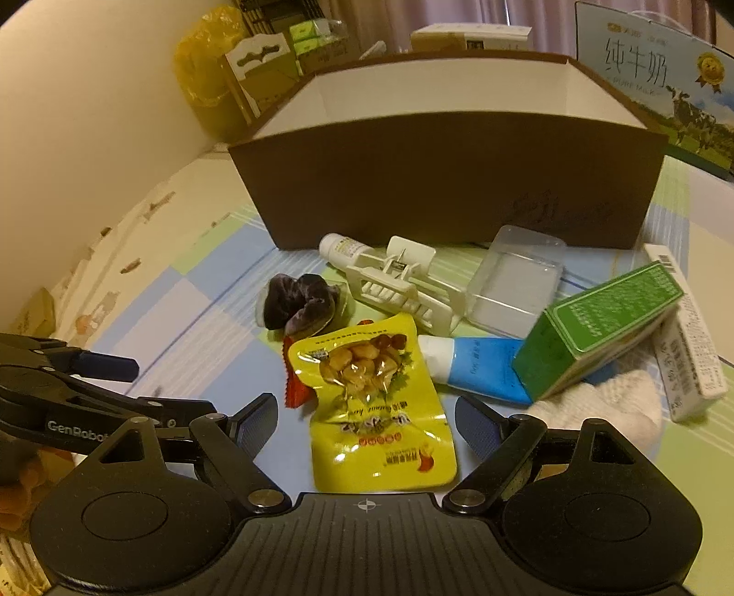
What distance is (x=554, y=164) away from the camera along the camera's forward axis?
0.20 m

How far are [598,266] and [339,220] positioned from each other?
0.23 metres

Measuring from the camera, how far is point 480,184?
0.747 ft

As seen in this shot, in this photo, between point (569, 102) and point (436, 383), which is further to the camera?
point (569, 102)

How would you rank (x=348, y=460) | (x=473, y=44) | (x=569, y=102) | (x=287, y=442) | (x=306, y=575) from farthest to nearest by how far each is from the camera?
(x=473, y=44), (x=569, y=102), (x=287, y=442), (x=348, y=460), (x=306, y=575)

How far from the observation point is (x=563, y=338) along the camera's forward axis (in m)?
0.14

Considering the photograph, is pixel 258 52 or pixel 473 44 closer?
pixel 473 44

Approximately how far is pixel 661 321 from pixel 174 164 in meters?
1.78

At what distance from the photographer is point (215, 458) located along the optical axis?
2.73 inches

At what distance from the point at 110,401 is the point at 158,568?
0.372ft

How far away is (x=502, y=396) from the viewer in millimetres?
186

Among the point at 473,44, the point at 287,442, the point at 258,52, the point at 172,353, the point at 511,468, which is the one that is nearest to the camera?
the point at 511,468

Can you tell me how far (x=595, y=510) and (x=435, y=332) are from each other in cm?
17.9

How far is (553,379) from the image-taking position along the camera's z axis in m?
0.15

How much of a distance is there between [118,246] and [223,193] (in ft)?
1.67

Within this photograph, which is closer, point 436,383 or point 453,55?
point 436,383

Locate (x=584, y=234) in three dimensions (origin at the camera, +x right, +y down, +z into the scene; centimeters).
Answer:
(18.2, -7.0, 23.9)

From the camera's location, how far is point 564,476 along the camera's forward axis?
0.192 feet

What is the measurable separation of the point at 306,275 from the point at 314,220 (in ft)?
0.23

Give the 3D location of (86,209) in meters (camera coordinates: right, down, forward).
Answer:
(-1.240, -0.482, 1.086)

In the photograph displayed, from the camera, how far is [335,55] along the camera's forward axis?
3.170ft

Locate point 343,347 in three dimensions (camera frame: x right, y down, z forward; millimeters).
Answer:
(-14, 18, 208)

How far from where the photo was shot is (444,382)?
0.20 metres
